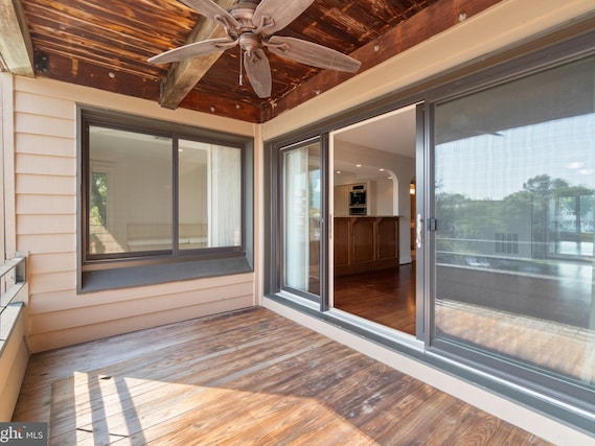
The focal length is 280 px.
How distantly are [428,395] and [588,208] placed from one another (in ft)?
4.84

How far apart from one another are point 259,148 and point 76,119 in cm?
195

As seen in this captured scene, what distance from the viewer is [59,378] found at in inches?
85.7

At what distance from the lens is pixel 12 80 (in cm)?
252

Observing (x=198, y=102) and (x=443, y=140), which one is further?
(x=198, y=102)

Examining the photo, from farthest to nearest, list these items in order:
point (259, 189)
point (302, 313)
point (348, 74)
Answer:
1. point (259, 189)
2. point (302, 313)
3. point (348, 74)

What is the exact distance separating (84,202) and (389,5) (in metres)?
3.32

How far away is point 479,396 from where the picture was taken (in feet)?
5.56

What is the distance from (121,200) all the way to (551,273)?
12.9ft

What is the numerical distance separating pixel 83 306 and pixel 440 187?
11.2 feet

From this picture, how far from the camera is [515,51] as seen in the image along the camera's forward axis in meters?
1.57

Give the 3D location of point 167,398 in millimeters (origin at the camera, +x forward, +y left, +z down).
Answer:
(1911, 862, 1174)

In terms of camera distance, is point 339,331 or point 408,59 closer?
point 408,59

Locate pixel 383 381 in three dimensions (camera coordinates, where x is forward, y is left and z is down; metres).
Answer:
(2.03, -0.63, 1.17)

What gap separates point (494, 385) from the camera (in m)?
1.66

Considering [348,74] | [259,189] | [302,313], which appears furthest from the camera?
[259,189]

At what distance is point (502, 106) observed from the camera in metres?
1.70

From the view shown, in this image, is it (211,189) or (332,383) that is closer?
(332,383)

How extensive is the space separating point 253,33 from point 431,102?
4.40 feet

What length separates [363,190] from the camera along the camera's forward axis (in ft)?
28.8

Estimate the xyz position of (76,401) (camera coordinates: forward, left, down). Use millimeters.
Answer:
(1897, 1438, 1170)

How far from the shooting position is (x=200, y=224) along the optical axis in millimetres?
3778

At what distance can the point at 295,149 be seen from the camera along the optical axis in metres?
3.61
